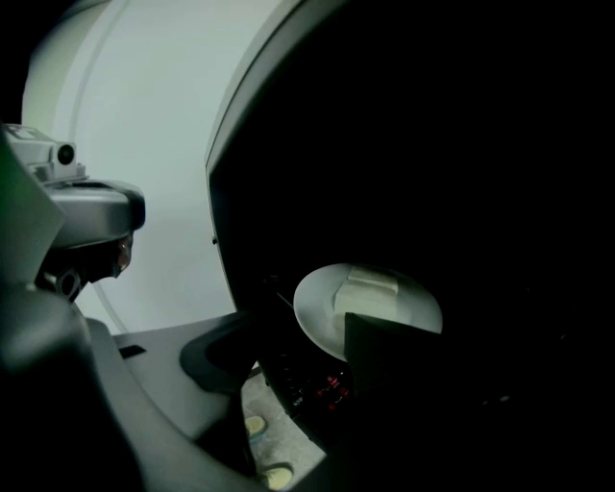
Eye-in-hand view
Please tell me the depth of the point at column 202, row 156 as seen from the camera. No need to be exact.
0.36 metres
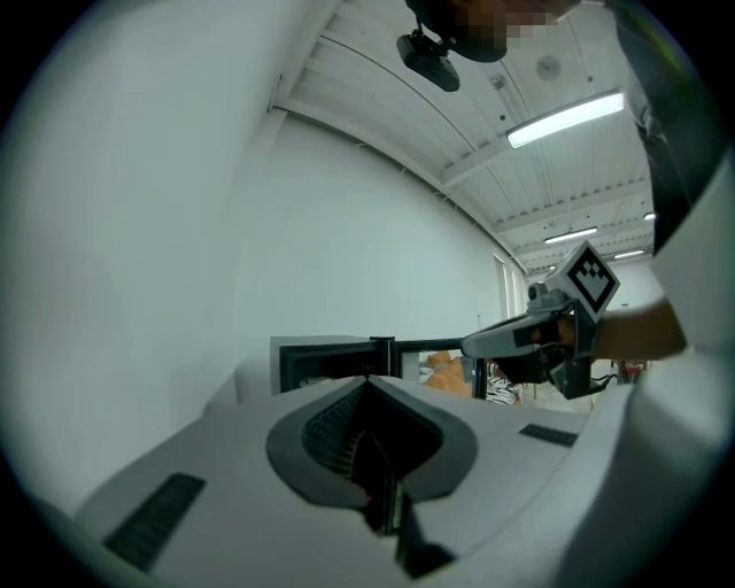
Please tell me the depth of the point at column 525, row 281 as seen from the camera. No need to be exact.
4.10 metres
